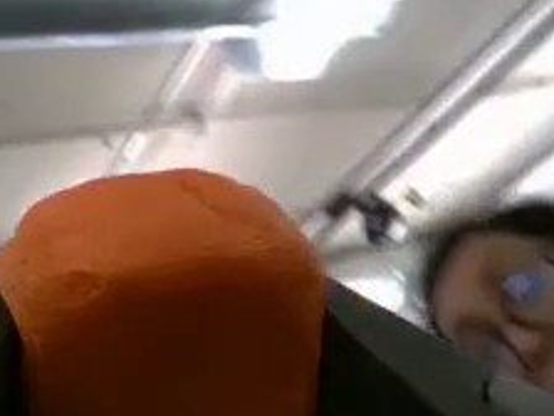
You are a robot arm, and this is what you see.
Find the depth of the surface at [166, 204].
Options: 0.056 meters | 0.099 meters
0.099 meters
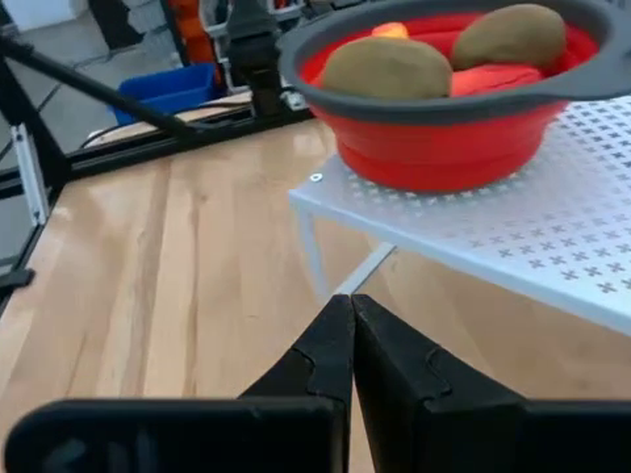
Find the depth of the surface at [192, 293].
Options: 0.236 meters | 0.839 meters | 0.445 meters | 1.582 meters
0.445 meters
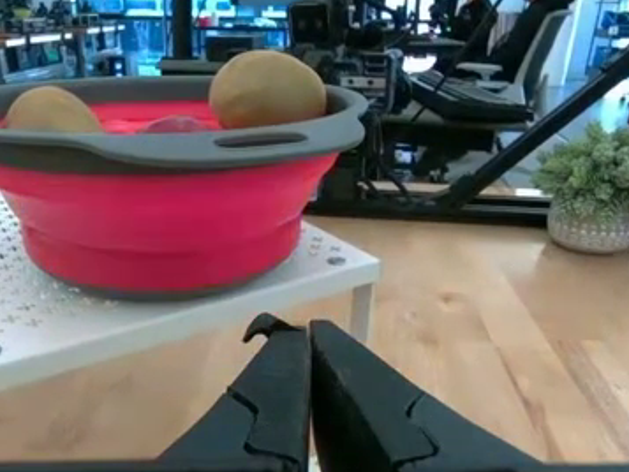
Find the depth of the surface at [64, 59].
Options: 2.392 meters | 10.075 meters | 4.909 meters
4.909 meters
